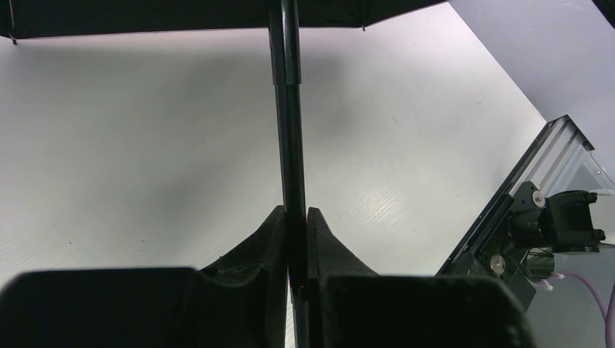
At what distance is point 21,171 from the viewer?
1.093ft

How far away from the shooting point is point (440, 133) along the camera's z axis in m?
0.537

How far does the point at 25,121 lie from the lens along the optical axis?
1.132 ft

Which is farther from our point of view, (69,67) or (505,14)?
(505,14)

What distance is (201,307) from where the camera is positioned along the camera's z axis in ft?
0.138

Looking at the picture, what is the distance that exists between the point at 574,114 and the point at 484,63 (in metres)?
0.218

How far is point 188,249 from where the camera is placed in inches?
14.47

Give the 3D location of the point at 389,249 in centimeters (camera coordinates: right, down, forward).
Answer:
(11.2, 10.4, 45.3)

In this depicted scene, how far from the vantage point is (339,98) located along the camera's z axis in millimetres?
485

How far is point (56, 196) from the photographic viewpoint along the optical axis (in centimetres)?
33.8

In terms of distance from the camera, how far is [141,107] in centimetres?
38.8

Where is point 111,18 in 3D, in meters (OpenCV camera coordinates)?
(-0.247, -0.196, 0.383)

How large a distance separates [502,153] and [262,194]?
1.489 ft

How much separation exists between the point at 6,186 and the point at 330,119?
38.9 centimetres

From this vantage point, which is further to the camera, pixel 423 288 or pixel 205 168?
pixel 205 168

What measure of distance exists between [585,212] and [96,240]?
59.3cm

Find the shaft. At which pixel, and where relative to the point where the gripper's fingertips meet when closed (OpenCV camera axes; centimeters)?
(290,131), offset (-0.3, -3.2, -4.1)

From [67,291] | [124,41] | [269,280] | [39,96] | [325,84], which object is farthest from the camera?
[325,84]
